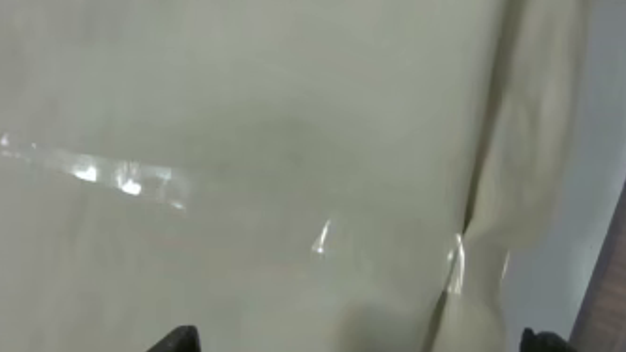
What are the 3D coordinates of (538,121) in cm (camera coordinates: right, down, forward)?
(6.2, -1.5, 16.0)

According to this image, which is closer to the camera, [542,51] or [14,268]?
[542,51]

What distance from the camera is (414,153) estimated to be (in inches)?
6.64

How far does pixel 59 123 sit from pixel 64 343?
71 millimetres

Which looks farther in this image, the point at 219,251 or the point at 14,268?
the point at 14,268

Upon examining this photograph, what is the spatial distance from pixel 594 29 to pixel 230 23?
10.5cm

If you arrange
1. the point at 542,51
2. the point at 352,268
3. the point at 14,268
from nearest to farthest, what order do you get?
the point at 542,51
the point at 352,268
the point at 14,268

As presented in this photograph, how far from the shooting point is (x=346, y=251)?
17.8 centimetres

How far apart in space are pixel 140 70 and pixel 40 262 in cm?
7.1

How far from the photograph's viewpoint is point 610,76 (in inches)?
6.22

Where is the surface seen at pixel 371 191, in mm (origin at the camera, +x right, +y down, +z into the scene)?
(17, 4, 174)

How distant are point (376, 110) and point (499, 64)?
36 millimetres

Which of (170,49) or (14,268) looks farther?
(14,268)

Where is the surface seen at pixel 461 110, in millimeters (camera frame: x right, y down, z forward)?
(41, -18, 163)

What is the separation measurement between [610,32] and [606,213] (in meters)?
0.050

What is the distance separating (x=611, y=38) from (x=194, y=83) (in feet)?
0.397

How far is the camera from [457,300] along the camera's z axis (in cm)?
16.9

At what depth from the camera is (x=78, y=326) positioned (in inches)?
8.12

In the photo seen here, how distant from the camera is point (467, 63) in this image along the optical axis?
0.530ft

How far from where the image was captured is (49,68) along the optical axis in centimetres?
20.1

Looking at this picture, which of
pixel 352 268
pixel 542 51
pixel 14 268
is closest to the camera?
pixel 542 51

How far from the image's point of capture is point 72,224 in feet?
0.669

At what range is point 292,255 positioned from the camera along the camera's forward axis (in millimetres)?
184
